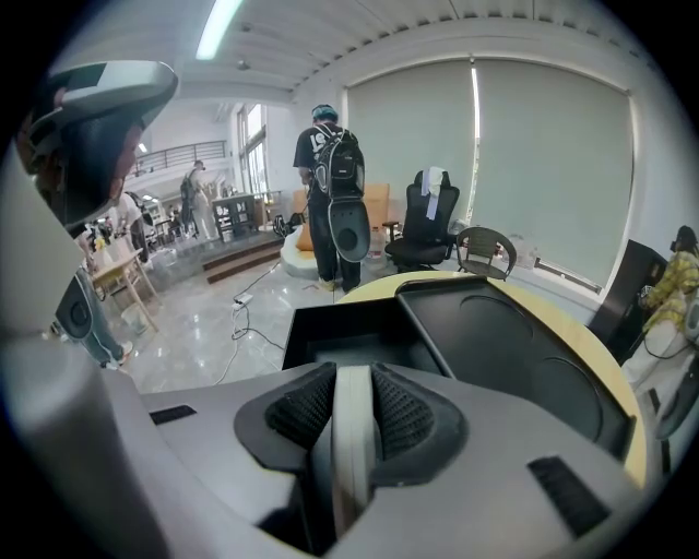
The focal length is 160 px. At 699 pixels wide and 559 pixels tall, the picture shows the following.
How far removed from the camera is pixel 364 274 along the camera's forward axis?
2166 millimetres

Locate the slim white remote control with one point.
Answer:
(352, 438)

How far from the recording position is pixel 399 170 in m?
1.981

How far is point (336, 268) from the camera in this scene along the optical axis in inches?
69.20

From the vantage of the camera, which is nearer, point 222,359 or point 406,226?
point 222,359

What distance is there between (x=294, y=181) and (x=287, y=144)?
868mm

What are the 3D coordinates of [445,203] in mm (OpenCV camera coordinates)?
(917, -790, 1448)

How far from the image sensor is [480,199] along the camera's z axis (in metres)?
1.502

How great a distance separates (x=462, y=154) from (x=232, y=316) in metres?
3.068

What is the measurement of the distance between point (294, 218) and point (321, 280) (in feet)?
7.040

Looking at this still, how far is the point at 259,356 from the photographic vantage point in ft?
3.597

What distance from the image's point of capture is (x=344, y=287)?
1.821 m

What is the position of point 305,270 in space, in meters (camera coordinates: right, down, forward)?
(-0.604, -0.152, 2.031)

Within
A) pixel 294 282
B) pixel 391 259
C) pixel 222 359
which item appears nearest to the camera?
pixel 222 359

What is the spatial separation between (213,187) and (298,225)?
521.1 cm

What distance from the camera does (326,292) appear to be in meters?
1.852

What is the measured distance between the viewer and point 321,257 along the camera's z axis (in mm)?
1605

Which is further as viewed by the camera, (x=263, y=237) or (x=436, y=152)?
(x=263, y=237)
